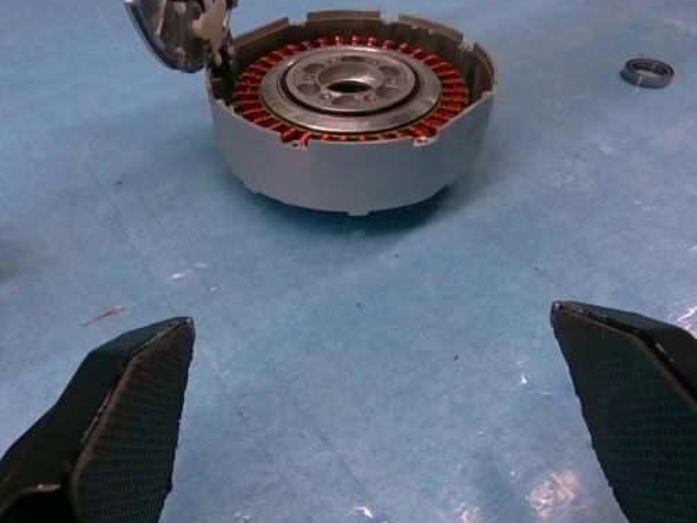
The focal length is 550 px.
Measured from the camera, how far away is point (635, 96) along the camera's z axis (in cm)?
24.1

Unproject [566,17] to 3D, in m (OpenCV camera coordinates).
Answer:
(0.120, -0.135, 0.302)

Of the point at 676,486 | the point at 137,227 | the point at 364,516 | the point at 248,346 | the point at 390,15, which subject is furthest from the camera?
the point at 390,15

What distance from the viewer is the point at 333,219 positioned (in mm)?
179

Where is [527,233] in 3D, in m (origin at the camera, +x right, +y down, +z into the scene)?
(0.057, -0.009, 0.176)

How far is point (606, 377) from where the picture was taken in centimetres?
8.6

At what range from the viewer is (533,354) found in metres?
0.143

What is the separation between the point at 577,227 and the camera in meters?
0.179

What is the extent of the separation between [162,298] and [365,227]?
67mm

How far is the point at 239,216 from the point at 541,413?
0.107 m

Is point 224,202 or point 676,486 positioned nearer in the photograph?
point 676,486

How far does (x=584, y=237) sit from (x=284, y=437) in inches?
4.49

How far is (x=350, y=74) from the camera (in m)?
0.191

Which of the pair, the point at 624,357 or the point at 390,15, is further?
the point at 390,15

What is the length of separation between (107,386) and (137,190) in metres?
0.130

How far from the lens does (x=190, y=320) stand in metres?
0.105

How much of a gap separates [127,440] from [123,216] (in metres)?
0.120

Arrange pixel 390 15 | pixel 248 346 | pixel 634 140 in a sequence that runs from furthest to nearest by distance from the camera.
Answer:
1. pixel 390 15
2. pixel 634 140
3. pixel 248 346

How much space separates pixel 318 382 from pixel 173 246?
6.7cm

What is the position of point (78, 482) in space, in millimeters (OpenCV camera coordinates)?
(-31, 25, 60)

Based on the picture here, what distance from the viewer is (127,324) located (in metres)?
0.146

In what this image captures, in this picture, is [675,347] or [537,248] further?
[537,248]

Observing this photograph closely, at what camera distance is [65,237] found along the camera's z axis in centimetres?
16.9
